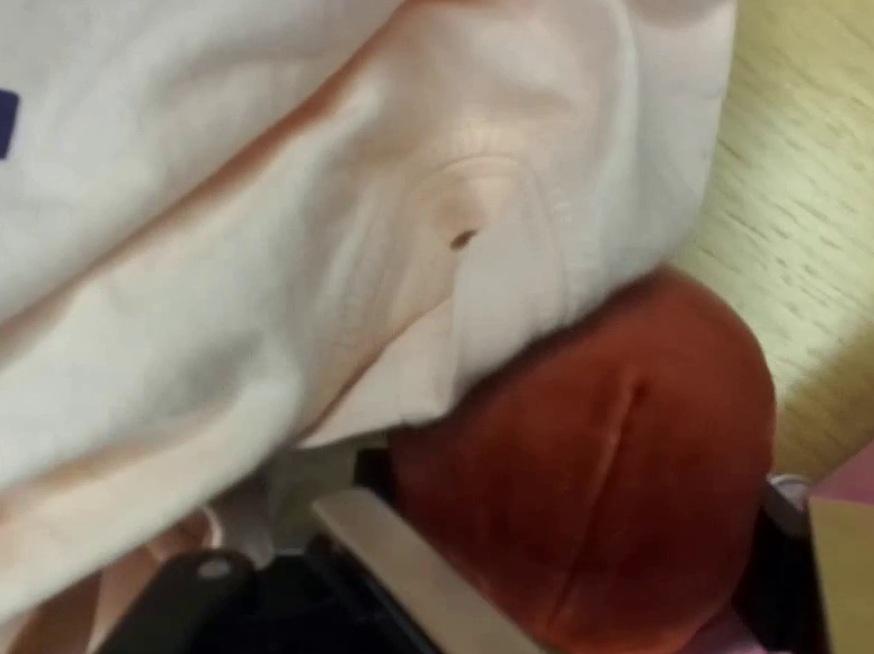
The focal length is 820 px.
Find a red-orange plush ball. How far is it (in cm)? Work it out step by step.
Position in the image: (578, 487)
Edge pixels: (530, 349), (703, 624)
Span in the image = √((703 − 530)² + (624 − 349)²) = 325 px
True span ≈ 5.3 cm
Depth = focal length × true span / span in the image = 820 × 5.3 / 325 = 13.4 cm
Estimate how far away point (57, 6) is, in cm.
12.3
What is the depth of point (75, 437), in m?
0.129
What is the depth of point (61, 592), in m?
0.148
